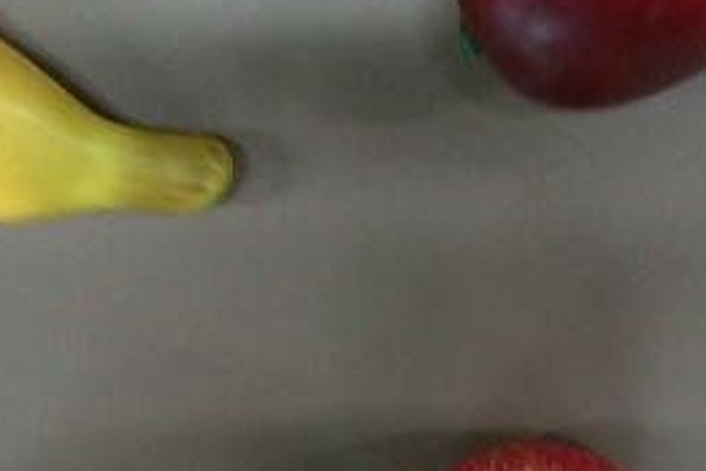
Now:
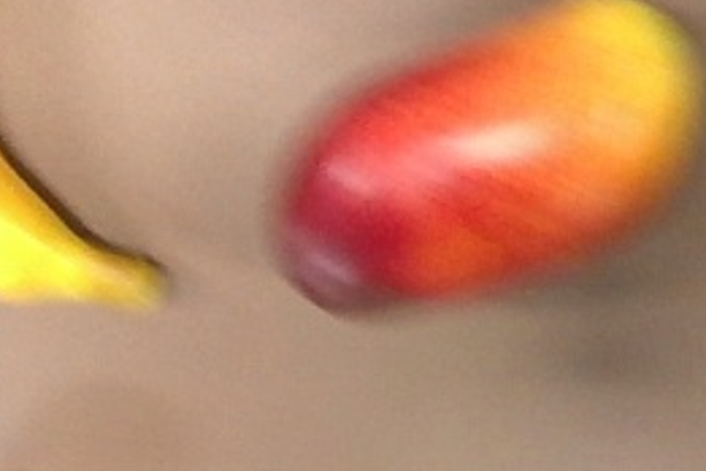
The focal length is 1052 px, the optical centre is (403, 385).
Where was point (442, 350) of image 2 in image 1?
[663, 190]
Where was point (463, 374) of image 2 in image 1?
[697, 221]
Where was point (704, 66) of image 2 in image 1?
out of view
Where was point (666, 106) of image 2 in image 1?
out of view
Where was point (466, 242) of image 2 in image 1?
out of view
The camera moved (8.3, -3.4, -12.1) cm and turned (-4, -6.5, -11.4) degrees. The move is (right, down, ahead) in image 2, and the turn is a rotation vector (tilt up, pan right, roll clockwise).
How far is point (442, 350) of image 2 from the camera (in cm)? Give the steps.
In image 1: (663, 190)
Lens distortion: small
With the camera's turn undone = (663, 190) rotated by (4, 6.5, 11.4) degrees = (841, 175)
Shift in x = 841 - 442 = 399 px
Pixels from centre = 841 - 403 = 438 px
Depth = (focal length · move right - pixels from centre · move ahead) / shift = (1052 · 8.3 - 438 · (-12.1)) / 399 = (8731.6 - (-5299.8)) / 399 = 14031.4 / 399 = 35.2 cm
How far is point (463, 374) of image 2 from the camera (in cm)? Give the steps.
In image 1: (697, 221)
Lens distortion: small
With the camera's turn undone = (697, 221) rotated by (4, 6.5, 11.4) degrees = (870, 214)
Shift in x = 870 - 463 = 407 px
Pixels from centre = 870 - 403 = 467 px
Depth = (focal length · move right - pixels from centre · move ahead) / shift = (1052 · 8.3 - 467 · (-12.1)) / 407 = (8731.6 - (-5650.7)) / 407 = 14382.3 / 407 = 35.3 cm
